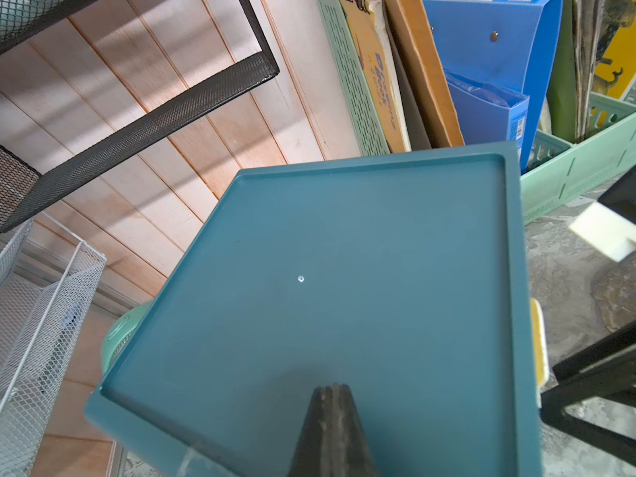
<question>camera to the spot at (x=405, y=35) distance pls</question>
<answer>0.18 m.</answer>
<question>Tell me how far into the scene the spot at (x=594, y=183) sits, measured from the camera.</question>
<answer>0.32 m.</answer>
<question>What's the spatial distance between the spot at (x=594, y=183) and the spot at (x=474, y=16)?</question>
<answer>0.25 m.</answer>
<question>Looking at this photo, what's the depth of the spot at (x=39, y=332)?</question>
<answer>0.31 m.</answer>
